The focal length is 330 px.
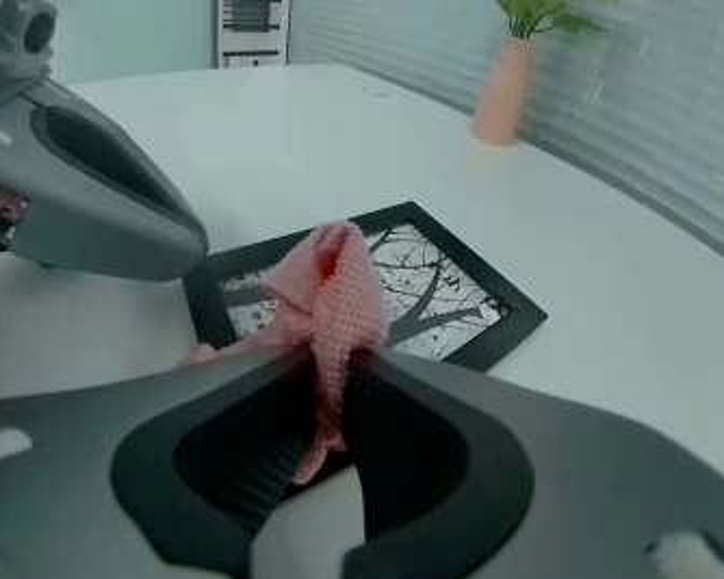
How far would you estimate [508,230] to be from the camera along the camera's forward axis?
0.779ft

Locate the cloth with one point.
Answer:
(328, 287)

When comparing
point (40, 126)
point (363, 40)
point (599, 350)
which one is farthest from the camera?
point (363, 40)

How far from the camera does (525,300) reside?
0.563ft

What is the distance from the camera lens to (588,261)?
0.744 ft

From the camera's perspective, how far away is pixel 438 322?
16.0 centimetres

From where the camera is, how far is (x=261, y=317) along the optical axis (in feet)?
0.473

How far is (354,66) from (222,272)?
0.647m

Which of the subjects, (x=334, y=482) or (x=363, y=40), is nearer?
(x=334, y=482)

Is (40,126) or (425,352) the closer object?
(40,126)

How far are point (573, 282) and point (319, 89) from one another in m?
0.409

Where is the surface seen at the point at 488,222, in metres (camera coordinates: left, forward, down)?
(-0.097, 0.241, -0.047)

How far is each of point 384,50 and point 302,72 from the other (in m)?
0.177

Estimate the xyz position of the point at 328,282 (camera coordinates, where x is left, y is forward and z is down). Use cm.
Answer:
(1.1, 11.1, -0.2)

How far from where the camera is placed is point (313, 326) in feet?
0.368

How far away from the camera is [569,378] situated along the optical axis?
160mm

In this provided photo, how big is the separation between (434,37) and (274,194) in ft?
1.445

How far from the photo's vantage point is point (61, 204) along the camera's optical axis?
77 mm
